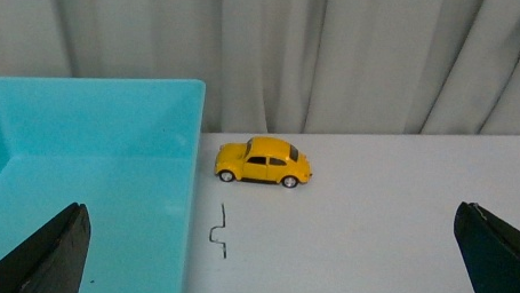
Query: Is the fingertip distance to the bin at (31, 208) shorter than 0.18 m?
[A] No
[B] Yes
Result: A
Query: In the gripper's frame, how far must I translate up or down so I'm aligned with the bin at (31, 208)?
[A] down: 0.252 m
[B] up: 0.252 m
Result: A
